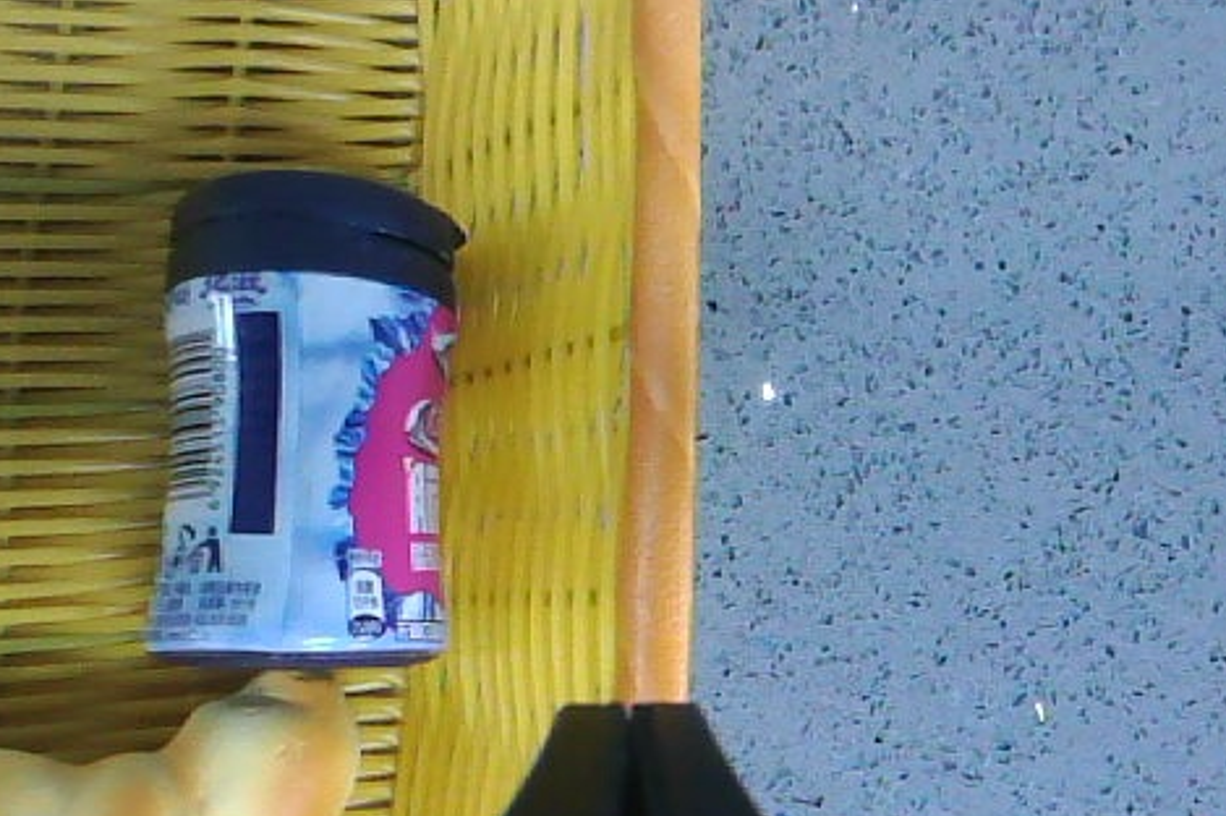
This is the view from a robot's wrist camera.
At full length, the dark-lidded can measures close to 0.079 metres.
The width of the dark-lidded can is 0.043 metres.
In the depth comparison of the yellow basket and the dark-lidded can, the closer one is the dark-lidded can.
